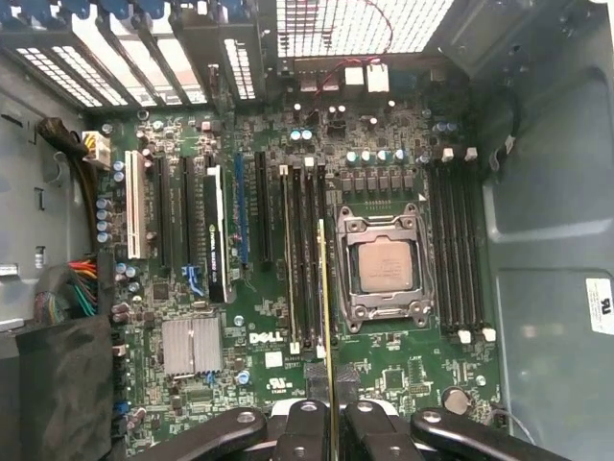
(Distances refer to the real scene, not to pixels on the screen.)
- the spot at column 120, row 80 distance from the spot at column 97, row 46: 4.1 cm
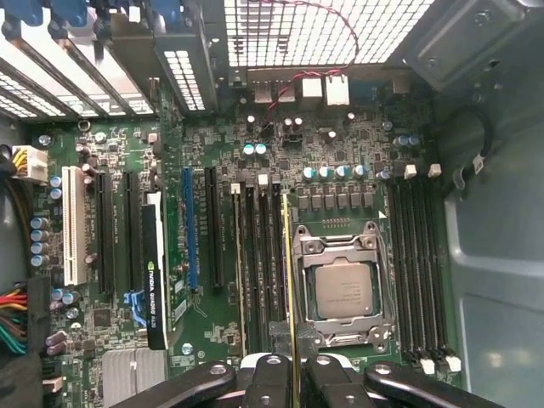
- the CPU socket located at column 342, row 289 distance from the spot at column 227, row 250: 9.3 cm
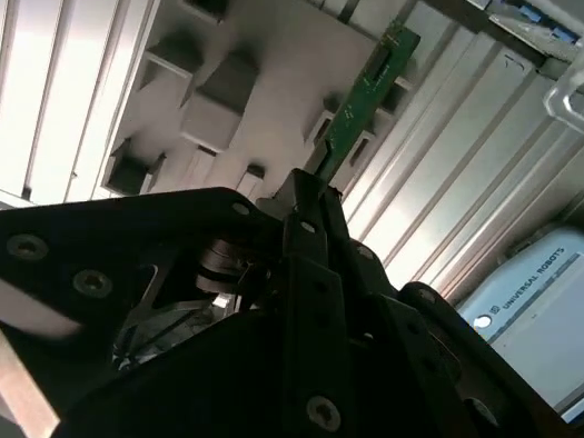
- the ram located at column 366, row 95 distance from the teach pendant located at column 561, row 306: 40.1 cm
